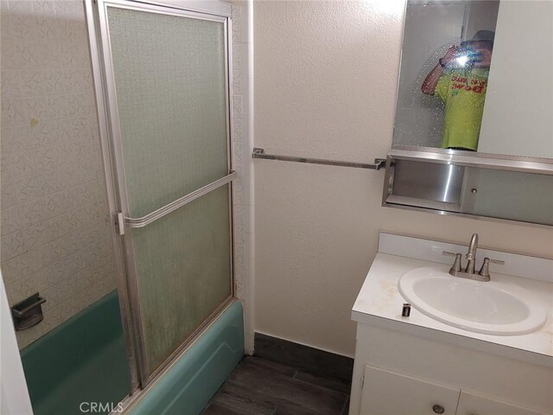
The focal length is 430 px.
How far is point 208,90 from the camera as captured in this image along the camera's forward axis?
5.53ft

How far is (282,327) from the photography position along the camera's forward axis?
2.18 metres

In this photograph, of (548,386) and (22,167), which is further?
(22,167)

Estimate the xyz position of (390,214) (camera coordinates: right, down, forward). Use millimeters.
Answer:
(468, 30, 1757)

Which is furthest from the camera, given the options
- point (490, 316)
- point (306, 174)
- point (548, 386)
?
point (306, 174)

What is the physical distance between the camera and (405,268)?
1680 mm

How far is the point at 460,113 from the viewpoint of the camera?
60.4 inches

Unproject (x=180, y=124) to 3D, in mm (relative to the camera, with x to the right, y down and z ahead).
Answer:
(-344, -298, 1536)

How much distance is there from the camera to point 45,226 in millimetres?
1754

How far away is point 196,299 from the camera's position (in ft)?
6.03

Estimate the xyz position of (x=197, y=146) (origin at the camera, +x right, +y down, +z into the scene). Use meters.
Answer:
(-0.31, -0.24, 1.66)

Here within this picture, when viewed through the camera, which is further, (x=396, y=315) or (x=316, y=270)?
(x=316, y=270)

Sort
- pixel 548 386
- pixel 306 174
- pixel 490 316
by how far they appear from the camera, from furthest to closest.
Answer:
pixel 306 174 → pixel 490 316 → pixel 548 386

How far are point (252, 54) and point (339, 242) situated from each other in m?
0.88

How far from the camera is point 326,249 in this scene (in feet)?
6.33

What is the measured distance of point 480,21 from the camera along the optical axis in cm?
144

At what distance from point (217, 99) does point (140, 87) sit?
486 millimetres

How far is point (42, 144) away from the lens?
167 cm

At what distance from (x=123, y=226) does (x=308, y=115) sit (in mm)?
878

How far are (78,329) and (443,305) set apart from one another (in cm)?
158

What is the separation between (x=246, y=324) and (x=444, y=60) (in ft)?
4.99

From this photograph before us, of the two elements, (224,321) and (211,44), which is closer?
(211,44)

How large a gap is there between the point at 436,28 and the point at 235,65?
2.60 feet
